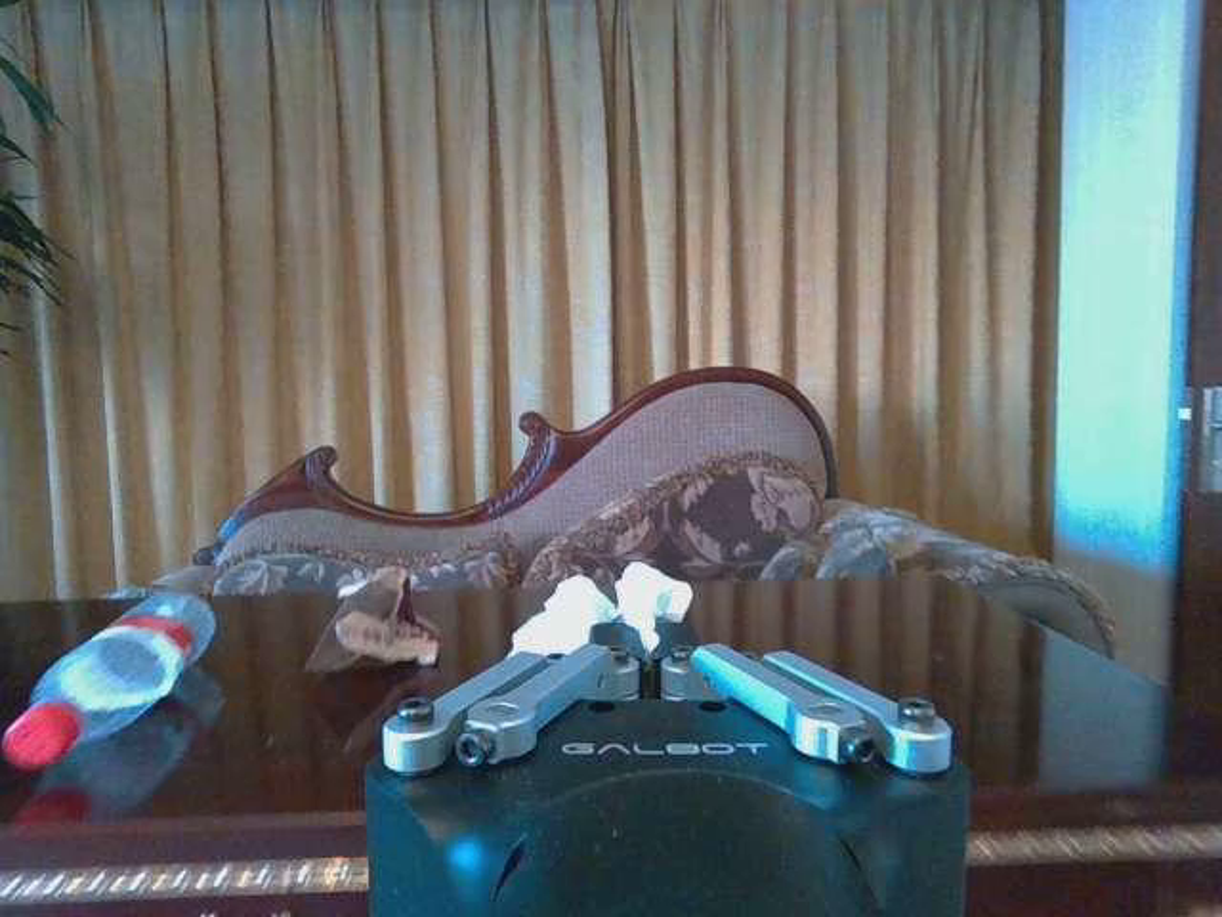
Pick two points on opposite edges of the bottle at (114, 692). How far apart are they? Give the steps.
Actual size ≈ 5.8 cm
Opposite edges: (82, 645), (133, 719)
Apparent size = sqrt((133 - 82)^2 + (719 - 645)^2) = 90 px
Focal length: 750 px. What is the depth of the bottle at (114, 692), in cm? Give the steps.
Depth = focal length * actual size / apparent size = 750 * 5.8 / 90 = 48.3 cm
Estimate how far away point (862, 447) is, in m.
2.611
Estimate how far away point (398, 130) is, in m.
2.429
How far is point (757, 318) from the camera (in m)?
2.580
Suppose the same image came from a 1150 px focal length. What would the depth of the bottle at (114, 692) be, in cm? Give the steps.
Depth = focal length * actual size / apparent size = 1150 * 5.8 / 90 = 74.1 cm
